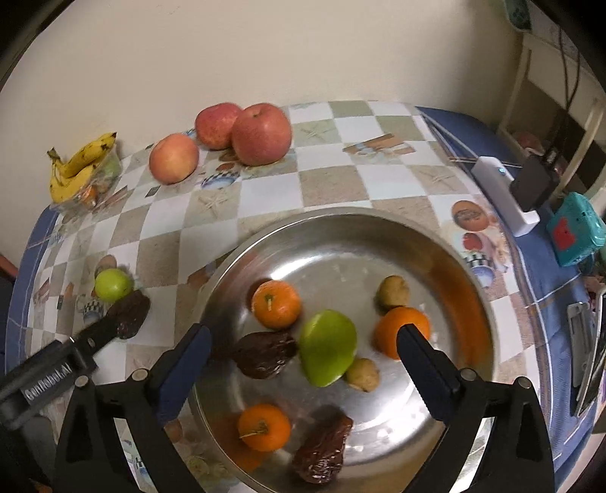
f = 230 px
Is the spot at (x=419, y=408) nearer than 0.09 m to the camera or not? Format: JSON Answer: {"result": false}
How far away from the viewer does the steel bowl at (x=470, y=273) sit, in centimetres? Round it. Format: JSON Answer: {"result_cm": 15}
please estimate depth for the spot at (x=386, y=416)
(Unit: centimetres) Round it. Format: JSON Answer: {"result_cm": 14}
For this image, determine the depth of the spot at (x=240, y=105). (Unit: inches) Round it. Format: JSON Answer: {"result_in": 13}
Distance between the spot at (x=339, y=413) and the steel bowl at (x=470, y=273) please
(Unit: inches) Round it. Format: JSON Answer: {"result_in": 6}
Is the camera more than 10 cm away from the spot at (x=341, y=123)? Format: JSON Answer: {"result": true}
